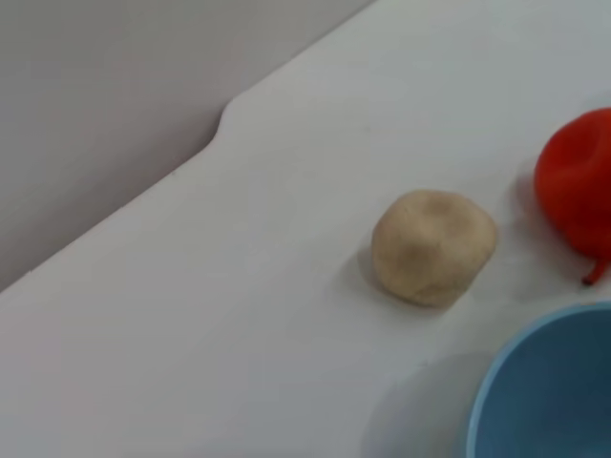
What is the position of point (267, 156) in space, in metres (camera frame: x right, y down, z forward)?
(-0.021, -0.051, 0.396)

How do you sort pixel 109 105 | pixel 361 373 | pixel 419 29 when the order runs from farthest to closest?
1. pixel 419 29
2. pixel 109 105
3. pixel 361 373

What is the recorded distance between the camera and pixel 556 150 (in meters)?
0.339

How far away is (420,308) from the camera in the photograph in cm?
31.0

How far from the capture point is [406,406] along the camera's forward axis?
272mm

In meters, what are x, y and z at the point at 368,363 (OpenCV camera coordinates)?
(0.034, 0.065, 0.288)

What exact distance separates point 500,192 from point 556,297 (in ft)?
0.272

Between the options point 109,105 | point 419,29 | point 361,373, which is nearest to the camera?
point 361,373

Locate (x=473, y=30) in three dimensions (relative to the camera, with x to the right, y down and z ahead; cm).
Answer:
(15.2, -17.7, 51.3)

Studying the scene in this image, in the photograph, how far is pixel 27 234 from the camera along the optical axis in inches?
13.53

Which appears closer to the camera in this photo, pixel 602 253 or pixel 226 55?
pixel 602 253

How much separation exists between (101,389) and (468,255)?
7.36 inches

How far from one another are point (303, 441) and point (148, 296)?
0.380ft

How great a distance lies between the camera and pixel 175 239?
1.131ft

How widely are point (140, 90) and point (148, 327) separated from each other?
5.98 inches

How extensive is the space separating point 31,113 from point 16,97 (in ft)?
0.041

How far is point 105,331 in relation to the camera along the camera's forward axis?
0.986ft

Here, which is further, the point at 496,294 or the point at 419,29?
the point at 419,29

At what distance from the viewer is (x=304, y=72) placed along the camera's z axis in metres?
0.468

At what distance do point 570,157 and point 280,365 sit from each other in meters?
0.198

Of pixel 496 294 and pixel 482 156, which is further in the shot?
pixel 482 156

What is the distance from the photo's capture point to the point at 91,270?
1.077 feet

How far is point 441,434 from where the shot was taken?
26.3 centimetres
